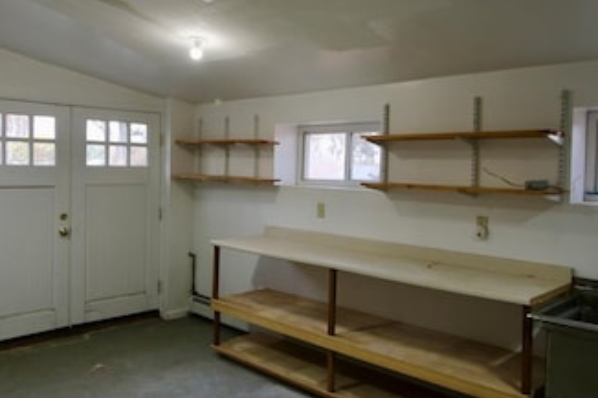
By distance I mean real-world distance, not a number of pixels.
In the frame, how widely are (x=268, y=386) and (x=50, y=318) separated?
197cm

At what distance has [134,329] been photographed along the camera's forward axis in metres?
4.56

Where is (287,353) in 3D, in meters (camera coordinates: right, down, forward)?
(-0.10, 1.14, 3.95)

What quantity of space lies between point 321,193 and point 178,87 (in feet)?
5.21

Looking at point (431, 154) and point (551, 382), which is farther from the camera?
point (431, 154)

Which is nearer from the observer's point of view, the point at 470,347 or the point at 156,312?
the point at 470,347

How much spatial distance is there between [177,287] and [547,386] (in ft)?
11.1

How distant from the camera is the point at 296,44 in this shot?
3.27 m

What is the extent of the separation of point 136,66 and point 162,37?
790 millimetres

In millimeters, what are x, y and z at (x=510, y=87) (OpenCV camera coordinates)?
(1174, -628, 3079)

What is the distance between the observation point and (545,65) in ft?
9.65

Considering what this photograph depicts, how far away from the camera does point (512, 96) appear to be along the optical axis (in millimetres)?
3074

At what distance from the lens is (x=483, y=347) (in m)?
3.14

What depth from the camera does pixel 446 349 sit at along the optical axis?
122 inches

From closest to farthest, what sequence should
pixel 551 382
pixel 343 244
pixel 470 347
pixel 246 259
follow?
pixel 551 382
pixel 470 347
pixel 343 244
pixel 246 259

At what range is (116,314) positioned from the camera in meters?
4.65

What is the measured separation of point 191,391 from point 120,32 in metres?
2.35

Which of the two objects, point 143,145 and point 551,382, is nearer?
point 551,382

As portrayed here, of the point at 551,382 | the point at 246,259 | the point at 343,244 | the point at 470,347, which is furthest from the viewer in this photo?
the point at 246,259

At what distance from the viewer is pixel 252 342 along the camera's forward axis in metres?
4.16

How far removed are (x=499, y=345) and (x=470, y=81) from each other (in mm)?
1545

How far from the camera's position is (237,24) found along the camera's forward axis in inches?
119

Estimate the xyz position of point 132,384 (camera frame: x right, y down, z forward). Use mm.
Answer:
(-1103, 1220, 3443)
